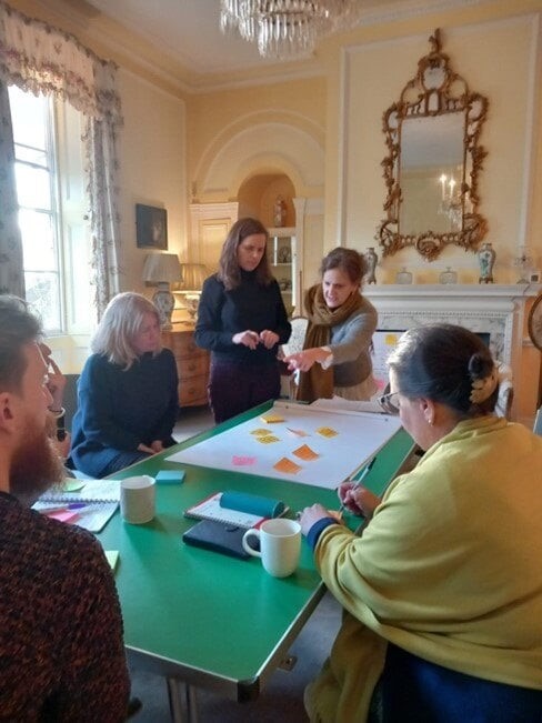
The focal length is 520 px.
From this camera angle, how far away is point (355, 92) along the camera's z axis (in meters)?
4.39

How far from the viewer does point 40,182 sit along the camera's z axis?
13.1 ft

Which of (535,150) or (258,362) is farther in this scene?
(535,150)

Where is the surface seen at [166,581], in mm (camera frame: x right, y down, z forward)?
(-192, 403, 954)

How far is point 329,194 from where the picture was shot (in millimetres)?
4602

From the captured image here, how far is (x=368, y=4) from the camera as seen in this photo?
13.2ft

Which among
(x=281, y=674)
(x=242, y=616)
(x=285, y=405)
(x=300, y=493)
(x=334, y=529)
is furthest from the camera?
(x=285, y=405)

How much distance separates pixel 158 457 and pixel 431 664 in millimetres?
961

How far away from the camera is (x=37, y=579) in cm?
58

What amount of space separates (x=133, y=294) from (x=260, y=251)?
0.65 m

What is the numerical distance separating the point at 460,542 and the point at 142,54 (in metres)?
4.96

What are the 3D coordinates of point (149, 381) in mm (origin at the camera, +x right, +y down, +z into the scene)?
(-479, 79, 2055)

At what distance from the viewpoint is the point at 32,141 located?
12.7 feet

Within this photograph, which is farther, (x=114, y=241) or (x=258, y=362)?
(x=114, y=241)

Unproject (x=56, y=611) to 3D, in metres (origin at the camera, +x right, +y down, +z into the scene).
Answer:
(-0.25, 0.29, 0.60)

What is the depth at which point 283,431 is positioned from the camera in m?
1.86

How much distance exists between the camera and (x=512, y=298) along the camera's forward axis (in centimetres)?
409

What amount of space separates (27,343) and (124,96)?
14.4 feet

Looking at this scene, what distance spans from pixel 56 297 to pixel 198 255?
5.92 feet

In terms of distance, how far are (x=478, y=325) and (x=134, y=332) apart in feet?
10.5

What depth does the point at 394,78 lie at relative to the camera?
14.0 feet

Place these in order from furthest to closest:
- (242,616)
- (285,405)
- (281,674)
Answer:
(285,405) → (281,674) → (242,616)

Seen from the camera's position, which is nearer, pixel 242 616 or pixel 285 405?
pixel 242 616
